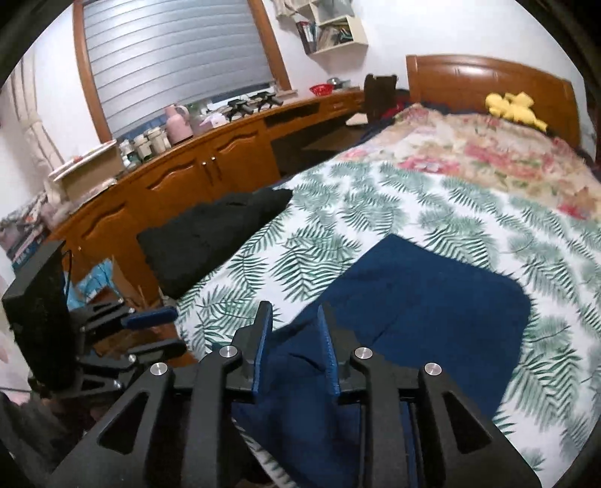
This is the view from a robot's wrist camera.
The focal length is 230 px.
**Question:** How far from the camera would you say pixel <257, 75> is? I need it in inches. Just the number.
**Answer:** 57.7

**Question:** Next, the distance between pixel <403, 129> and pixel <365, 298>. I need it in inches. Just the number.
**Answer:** 45.5

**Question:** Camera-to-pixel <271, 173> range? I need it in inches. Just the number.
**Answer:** 51.0

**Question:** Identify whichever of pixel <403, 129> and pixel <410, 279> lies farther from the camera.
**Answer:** pixel <403, 129>

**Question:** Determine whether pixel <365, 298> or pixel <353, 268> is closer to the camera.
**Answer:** pixel <365, 298>

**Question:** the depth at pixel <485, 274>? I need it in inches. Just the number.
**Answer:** 10.2

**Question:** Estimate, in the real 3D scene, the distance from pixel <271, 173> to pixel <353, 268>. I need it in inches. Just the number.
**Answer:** 42.9

